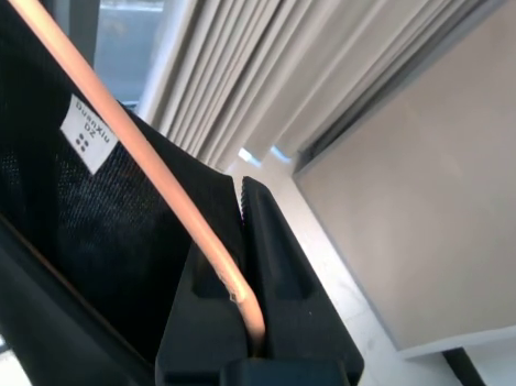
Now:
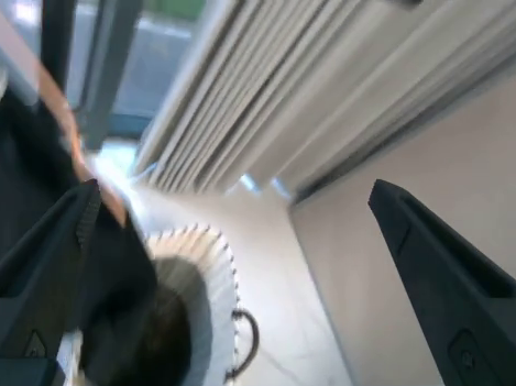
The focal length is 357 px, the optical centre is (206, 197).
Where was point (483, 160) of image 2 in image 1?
[503, 87]
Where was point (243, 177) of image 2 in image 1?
[241, 151]
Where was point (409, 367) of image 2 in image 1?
[449, 316]
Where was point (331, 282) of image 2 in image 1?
[352, 242]
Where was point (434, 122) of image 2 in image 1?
[440, 55]
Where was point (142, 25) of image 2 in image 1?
[101, 5]
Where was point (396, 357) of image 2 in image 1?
[434, 308]
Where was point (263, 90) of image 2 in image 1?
[254, 54]
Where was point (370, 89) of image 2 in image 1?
[367, 31]
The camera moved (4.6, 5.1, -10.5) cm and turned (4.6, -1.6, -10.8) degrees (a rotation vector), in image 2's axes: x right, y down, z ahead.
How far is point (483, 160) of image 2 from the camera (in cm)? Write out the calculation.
Same point in image 1: (503, 87)
Lens distortion: too large to triangulate
Depth ≈ 108.5 cm
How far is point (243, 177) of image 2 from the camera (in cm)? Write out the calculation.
Same point in image 1: (241, 151)
Lens distortion: small
Corrected for the turn = (241, 151) rotated by (-4.6, 1.6, 10.8) degrees = (256, 188)
Disparity in x = 256 − 243 = 13 px
Pixels from centre = 256 − 206 = 50 px
Depth = (focal length × move right − pixels from centre × move ahead) / disparity = (357 × 4.6 − 50 × (-10.5)) / 13 = (1642.2 − (-525)) / 13 = 2167.2 / 13 = 166.7 cm
